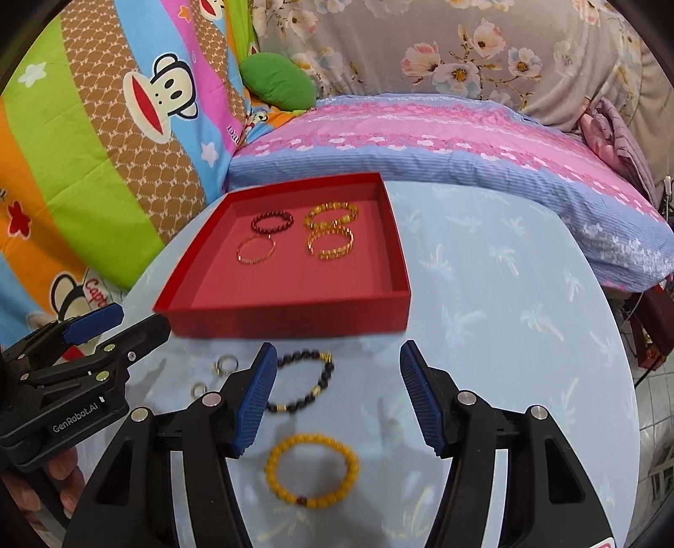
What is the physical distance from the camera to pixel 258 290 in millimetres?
278

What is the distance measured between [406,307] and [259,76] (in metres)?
0.95

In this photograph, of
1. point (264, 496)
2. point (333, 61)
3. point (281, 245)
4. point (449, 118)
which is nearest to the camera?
point (264, 496)

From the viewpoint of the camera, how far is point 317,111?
2.767ft

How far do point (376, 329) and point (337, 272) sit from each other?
9.1cm

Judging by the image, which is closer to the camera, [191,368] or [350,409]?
[350,409]

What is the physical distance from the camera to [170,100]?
342 millimetres

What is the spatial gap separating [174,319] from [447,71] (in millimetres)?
1259

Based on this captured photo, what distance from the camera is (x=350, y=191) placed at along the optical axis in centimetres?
36.9

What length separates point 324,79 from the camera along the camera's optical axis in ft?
3.05

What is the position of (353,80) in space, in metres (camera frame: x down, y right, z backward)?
(-0.926, 0.069, -0.925)

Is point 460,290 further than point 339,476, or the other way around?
point 460,290

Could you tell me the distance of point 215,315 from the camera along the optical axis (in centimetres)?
20.6

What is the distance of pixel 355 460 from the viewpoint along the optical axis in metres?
0.15

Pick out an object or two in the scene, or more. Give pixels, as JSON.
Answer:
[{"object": "yellow bead bracelet", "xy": [312, 471]}]

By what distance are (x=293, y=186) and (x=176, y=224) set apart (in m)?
0.24

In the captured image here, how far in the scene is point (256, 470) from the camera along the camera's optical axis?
0.15m

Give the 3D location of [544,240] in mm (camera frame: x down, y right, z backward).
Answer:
(-61, 287, -277)
